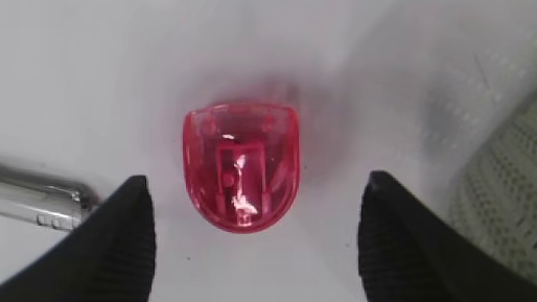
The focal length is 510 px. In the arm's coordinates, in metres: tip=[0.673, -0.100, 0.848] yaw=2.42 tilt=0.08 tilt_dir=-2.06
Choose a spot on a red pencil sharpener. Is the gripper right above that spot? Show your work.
Red pencil sharpener: at (239, 146)
Spot straight below the gripper: (254, 120)
Error right in the picture ≈ -0.005 m
Error up in the picture ≈ -0.008 m
Picture right, in the arm's axes = (cos(yaw), sin(yaw)) = (cos(2.42), sin(2.42)) = (-0.751, 0.661)
Picture up, in the arm's axes = (-sin(yaw), cos(yaw)) = (-0.661, -0.751)
Move = error right × picture right + error up × picture up = -0.005 × (-0.751, 0.661) + (-0.008) × (-0.661, -0.751) = (0.009, 0.003) m
Target = tip + move = (0.673, -0.100) + (0.009, 0.003) = (0.682, -0.097) m
Length of the move = √(0.009² + 0.003²) = 0.009 m
Lined up (within 0.02 m)? 0.009 < 0.02, so yes
